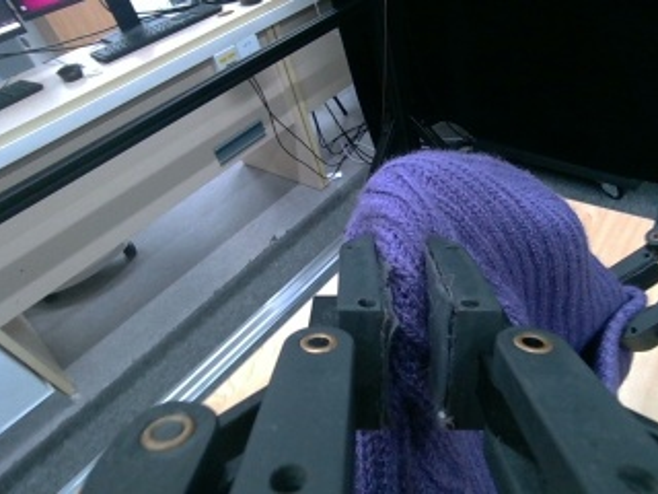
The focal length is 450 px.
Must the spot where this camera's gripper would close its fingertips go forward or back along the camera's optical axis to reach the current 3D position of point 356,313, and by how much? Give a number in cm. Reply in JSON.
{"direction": "back", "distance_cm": 3.6}

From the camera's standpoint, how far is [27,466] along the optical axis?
1251 mm

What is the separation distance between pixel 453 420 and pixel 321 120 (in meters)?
2.32

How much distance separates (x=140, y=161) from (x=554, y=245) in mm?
1362

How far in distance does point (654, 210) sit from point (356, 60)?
1088 mm

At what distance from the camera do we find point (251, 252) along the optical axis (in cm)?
166.0

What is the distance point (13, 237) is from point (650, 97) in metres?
1.73

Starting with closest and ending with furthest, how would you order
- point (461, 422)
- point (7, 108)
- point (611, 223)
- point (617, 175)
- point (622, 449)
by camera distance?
point (622, 449)
point (461, 422)
point (611, 223)
point (7, 108)
point (617, 175)

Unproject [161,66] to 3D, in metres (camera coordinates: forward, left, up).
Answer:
(1.223, 0.450, 0.484)

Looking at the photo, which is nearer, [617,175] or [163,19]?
[617,175]

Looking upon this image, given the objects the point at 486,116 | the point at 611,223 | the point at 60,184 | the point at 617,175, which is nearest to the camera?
the point at 611,223

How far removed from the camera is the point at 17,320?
60.32 inches

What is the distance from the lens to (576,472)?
0.05 m

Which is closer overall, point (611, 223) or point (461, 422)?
point (461, 422)

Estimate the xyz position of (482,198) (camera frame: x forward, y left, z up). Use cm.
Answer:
(12.6, -4.4, 1.4)

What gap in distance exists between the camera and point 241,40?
1343mm

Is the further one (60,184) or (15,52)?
(15,52)

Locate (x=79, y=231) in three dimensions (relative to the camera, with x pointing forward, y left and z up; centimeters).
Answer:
(127.3, 69.1, 4.3)

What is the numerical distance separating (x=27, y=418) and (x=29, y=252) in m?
0.53

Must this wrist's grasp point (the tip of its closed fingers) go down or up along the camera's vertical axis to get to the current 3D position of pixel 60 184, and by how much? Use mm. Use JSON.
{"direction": "up", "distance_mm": 130}

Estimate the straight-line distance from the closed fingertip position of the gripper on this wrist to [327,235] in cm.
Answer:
150.7

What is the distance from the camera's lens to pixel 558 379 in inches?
2.34

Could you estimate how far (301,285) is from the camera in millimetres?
1470

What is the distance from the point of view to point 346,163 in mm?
1932

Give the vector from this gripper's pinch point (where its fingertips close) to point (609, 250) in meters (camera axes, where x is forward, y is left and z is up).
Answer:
(0.423, -0.334, 0.004)

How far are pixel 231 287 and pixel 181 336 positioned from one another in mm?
226

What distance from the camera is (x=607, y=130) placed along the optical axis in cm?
131.3
